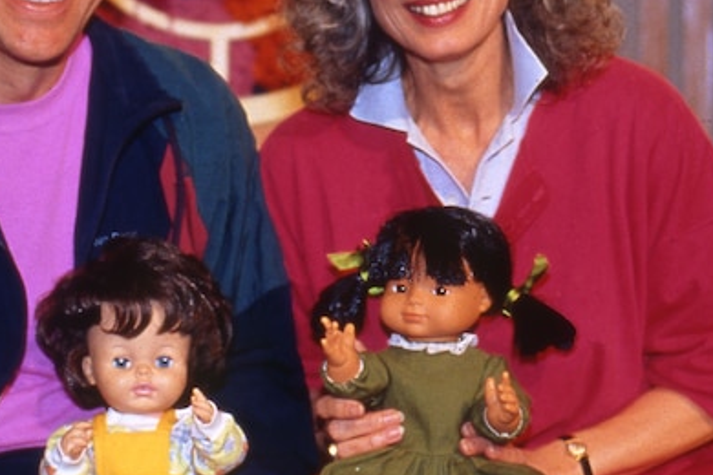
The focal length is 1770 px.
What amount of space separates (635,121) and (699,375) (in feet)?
1.01

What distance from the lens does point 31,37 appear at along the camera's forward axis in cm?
204

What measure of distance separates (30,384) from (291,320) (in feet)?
1.09

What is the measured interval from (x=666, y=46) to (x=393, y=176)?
2.87 meters

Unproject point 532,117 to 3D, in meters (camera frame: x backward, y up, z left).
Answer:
(-2.15, 0.14, -0.21)

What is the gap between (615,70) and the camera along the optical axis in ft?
7.13

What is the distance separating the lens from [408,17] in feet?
7.03

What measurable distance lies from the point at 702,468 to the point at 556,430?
0.62ft

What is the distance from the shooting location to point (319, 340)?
7.08 feet

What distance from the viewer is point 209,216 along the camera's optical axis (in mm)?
2130

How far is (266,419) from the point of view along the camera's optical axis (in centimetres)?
208

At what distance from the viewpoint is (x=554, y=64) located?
2172mm

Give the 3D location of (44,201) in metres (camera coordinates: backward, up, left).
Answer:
(-2.07, 0.04, 0.37)

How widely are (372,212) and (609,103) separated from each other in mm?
316

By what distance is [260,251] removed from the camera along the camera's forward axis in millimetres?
2175

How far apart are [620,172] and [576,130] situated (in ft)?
0.25

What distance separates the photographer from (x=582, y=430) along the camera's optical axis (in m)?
2.07

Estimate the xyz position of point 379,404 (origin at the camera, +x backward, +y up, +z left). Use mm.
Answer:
(-1979, -187, -25)
